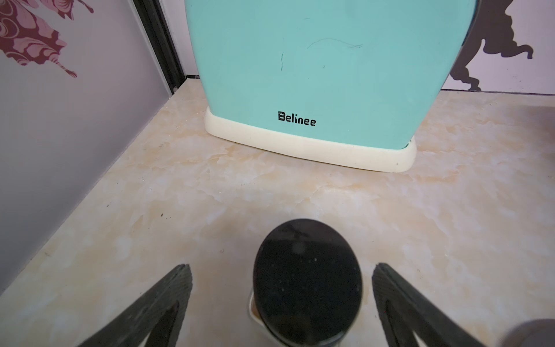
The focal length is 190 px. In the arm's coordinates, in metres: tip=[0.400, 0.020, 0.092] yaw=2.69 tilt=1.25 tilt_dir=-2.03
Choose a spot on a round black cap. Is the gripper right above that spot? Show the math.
Round black cap: at (306, 279)
Going straight down, the gripper lands at: (279, 275)
Gap right in the picture ≈ 0.011 m
Gap up in the picture ≈ -0.008 m
Picture right, in the arm's axes = (cos(yaw), sin(yaw)) = (cos(2.69), sin(2.69)) = (-0.900, 0.436)
Picture up, in the arm's axes = (-sin(yaw), cos(yaw)) = (-0.436, -0.900)
Move = gap right * picture right + gap up * picture up = 0.011 * (-0.900, 0.436) + (-0.008) * (-0.436, -0.900) = (-0.006, 0.012) m
Target = tip + move = (0.400, 0.020) + (-0.006, 0.012) = (0.394, 0.032) m
Length of the move = sqrt((-0.006)^2 + 0.012^2) = 0.013 m
Lined up (within 0.02 m)? 0.013 < 0.02, so yes
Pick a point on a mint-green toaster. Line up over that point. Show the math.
Mint-green toaster: at (315, 75)
Going straight down, the gripper lands at: (279, 275)
Gap right in the picture ≈ 0.033 m
Gap up in the picture ≈ 0.145 m
Picture right, in the arm's axes = (cos(yaw), sin(yaw)) = (cos(2.69), sin(2.69)) = (-0.900, 0.436)
Picture up, in the arm's axes = (-sin(yaw), cos(yaw)) = (-0.436, -0.900)
Move = gap right * picture right + gap up * picture up = 0.033 * (-0.900, 0.436) + 0.145 * (-0.436, -0.900) = (-0.093, -0.116) m
Target = tip + move = (0.400, 0.020) + (-0.093, -0.116) = (0.307, -0.096) m
Length of the move = sqrt((-0.093)^2 + (-0.116)^2) = 0.149 m
Lined up before moving (within 0.02 m)? 0.149 >= 0.02, so no
